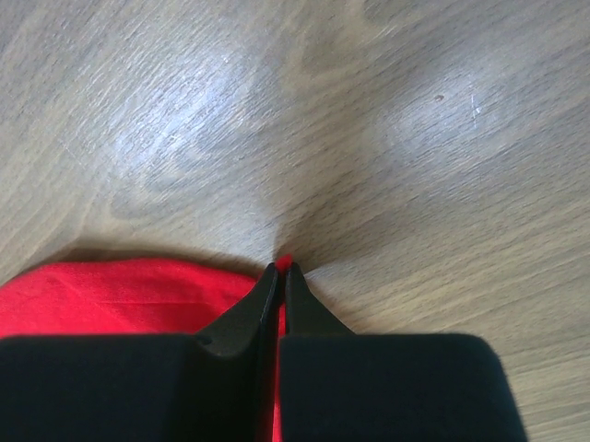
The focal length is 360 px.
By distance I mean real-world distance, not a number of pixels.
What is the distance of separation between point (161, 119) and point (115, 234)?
0.058m

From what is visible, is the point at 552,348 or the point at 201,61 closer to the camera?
the point at 201,61

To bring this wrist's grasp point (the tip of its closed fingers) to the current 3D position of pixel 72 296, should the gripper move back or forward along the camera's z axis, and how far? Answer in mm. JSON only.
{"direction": "forward", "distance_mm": 22}

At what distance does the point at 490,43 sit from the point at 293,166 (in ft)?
0.223

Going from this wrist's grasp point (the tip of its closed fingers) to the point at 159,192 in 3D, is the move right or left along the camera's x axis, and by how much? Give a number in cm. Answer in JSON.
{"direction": "left", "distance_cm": 4.6}

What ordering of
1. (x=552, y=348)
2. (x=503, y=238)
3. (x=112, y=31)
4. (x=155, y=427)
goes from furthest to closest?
(x=552, y=348) → (x=503, y=238) → (x=112, y=31) → (x=155, y=427)

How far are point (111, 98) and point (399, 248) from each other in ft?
0.377

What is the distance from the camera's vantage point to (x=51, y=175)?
13.8 cm

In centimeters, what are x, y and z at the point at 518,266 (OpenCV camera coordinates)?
(8.5, 1.7, 13.8)

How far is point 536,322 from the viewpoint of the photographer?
0.152m

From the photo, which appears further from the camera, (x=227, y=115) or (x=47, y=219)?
(x=47, y=219)

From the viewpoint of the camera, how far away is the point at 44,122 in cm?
12.6

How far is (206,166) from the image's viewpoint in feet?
0.423

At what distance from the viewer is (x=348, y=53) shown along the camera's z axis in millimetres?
104

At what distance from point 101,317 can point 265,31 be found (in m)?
0.152

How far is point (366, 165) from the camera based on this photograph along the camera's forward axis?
122mm

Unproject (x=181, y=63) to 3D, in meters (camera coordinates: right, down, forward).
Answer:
(-0.036, -0.049, 0.111)

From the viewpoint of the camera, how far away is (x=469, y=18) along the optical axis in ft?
0.316

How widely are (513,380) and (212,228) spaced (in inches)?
6.33

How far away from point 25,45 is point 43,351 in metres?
0.121

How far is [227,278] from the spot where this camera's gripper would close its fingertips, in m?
0.025

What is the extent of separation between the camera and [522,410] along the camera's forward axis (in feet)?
0.611

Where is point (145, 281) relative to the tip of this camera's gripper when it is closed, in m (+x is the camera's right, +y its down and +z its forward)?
(-0.061, 0.006, 0.011)

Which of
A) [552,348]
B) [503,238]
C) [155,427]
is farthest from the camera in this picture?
[552,348]

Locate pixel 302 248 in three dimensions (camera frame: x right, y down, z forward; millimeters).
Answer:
(2, 10, 144)

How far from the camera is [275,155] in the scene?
0.124 m

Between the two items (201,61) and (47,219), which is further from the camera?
(47,219)
